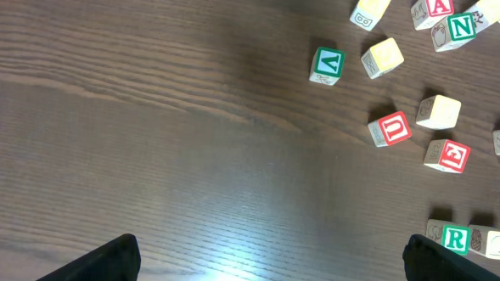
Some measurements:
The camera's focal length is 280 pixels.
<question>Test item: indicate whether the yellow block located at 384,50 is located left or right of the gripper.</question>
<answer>Right</answer>
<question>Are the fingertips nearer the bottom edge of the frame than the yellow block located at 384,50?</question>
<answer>Yes</answer>
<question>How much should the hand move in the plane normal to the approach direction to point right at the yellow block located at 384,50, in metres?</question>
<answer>0.126 m right; 0.041 m up</answer>
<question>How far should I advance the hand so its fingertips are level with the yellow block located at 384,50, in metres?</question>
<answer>0.248 m</answer>
